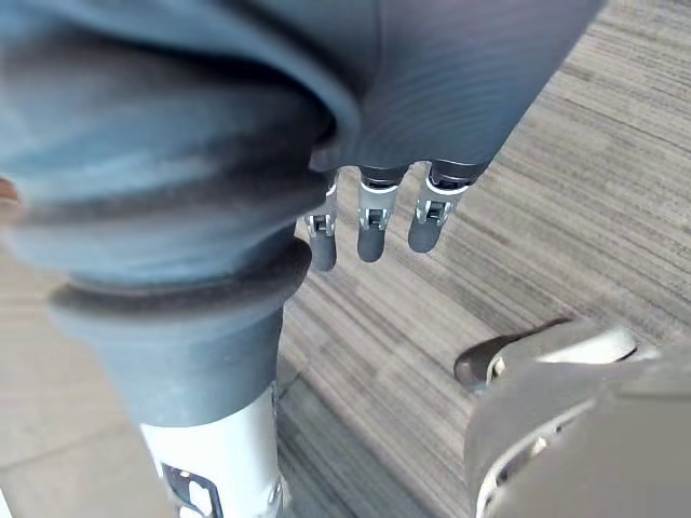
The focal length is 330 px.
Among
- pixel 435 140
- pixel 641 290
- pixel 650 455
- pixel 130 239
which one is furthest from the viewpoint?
pixel 641 290

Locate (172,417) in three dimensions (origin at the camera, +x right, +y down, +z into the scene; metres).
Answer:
(-0.033, 0.029, 0.065)

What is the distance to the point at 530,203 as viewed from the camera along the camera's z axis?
510 millimetres

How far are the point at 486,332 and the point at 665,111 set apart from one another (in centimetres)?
40.8

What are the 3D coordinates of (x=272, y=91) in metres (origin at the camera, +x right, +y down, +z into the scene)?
(-0.010, -0.028, 0.050)

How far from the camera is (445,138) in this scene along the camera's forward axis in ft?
0.253

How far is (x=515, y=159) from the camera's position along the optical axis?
0.525 metres

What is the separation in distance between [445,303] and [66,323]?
542mm

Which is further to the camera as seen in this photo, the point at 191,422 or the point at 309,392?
the point at 309,392

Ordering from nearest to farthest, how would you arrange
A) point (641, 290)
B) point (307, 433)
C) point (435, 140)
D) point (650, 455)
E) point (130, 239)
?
point (130, 239), point (435, 140), point (650, 455), point (641, 290), point (307, 433)

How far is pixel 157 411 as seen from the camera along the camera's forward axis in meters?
0.064

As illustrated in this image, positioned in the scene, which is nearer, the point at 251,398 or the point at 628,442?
the point at 251,398

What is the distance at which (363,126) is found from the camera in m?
0.073

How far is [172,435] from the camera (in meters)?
0.067

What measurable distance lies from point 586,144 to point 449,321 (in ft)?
1.114

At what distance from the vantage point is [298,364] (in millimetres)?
646

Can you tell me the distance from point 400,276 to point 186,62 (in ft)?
1.825

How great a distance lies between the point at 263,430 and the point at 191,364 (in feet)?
0.083

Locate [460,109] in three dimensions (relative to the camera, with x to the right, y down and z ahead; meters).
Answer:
(0.026, -0.035, 0.069)

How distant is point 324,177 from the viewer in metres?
0.068

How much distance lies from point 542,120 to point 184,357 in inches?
24.92

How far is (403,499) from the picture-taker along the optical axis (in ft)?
1.772
